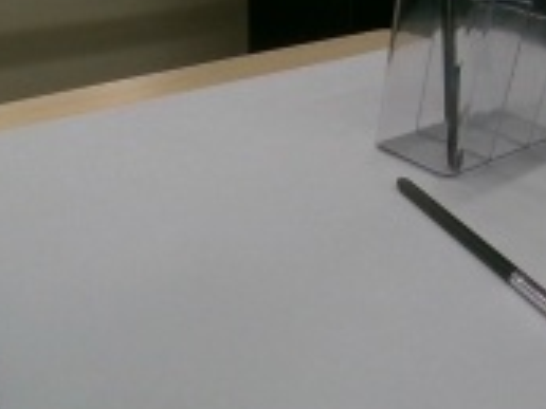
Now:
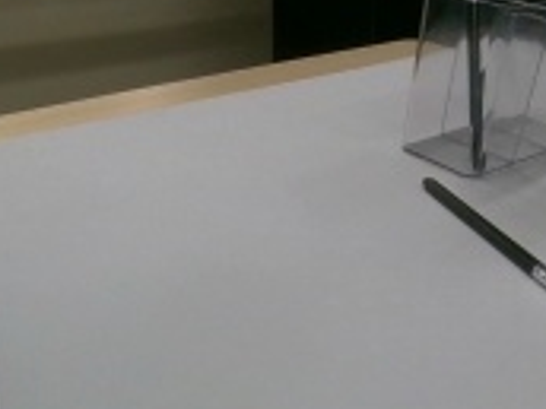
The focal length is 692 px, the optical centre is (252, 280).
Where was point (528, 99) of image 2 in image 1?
[505, 93]
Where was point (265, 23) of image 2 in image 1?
[239, 12]
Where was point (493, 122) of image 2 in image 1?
[469, 117]
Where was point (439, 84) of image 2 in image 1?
[414, 77]
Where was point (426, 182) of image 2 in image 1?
[401, 182]
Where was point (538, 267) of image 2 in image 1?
[515, 274]
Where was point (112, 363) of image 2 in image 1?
[64, 386]
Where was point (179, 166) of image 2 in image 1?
[142, 166]
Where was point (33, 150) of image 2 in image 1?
out of view
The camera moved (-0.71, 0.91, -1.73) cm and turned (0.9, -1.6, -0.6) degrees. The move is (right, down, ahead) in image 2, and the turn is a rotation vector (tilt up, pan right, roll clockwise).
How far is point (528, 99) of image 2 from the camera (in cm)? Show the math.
In image 1: (505, 93)
Lens distortion: small
Without the rotation = (505, 93) rotated by (-0.9, 1.6, 0.6) degrees = (528, 105)
Parallax in y = 105 - 99 = 6 px, too small to triangulate
Depth by eye ≈ 40.7 cm
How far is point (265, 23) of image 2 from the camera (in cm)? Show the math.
In image 1: (239, 12)
Lens distortion: small
Without the rotation = (239, 12) rotated by (-0.9, 1.6, 0.6) degrees = (261, 24)
Parallax in x = 261 - 265 = -4 px, too small to triangulate
Depth by eye ≈ 184.7 cm
